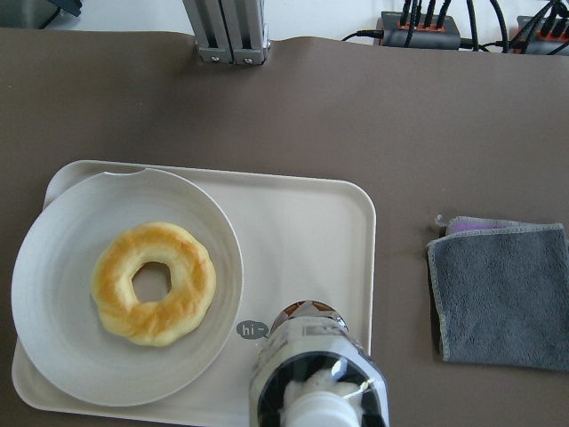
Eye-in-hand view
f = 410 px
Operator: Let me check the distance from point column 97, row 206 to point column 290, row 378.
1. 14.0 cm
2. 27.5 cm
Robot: 2
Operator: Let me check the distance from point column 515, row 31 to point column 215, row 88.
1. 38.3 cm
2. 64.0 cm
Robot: 1
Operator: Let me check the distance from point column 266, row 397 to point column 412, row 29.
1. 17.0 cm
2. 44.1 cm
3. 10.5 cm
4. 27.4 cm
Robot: 2
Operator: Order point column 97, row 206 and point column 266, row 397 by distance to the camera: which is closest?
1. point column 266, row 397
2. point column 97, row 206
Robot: 1
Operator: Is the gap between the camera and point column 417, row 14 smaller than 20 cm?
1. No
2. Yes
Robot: 1
